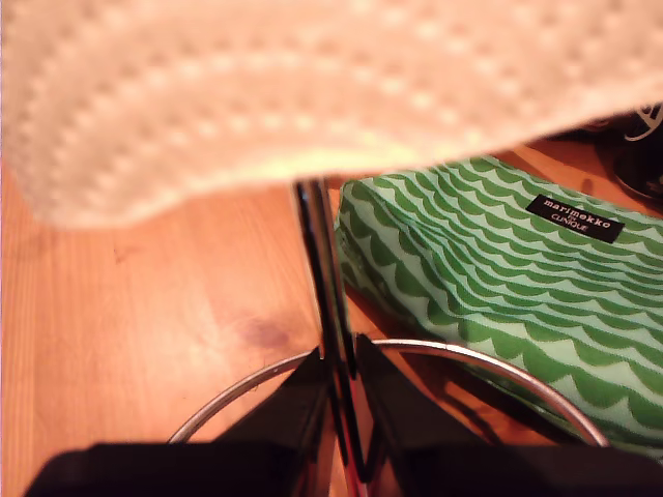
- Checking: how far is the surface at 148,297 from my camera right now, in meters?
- ~0.286m.
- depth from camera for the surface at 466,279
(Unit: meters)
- ~0.245m.
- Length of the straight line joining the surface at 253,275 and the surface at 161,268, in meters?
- ~0.062m.
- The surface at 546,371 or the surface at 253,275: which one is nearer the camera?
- The surface at 546,371.
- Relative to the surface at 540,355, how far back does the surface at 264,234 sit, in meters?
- ~0.133m.
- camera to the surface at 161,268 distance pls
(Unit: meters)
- ~0.305m.
